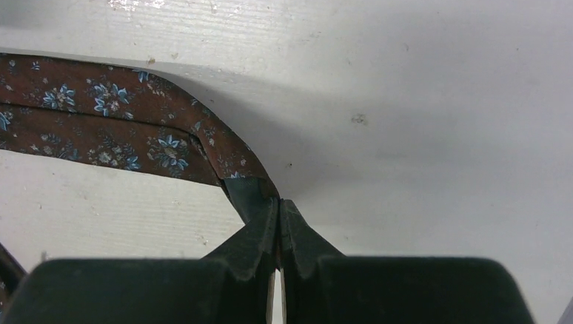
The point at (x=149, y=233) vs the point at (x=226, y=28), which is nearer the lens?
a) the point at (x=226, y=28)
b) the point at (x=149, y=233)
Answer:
a) the point at (x=226, y=28)
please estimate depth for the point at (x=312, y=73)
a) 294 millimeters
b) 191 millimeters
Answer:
b) 191 millimeters
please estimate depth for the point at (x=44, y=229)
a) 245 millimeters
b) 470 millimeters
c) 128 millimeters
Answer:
a) 245 millimeters
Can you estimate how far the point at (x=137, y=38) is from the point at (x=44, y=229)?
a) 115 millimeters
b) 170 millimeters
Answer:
b) 170 millimeters
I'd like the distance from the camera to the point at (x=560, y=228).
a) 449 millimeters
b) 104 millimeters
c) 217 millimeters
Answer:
c) 217 millimeters
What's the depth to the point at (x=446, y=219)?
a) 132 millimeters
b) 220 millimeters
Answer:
b) 220 millimeters
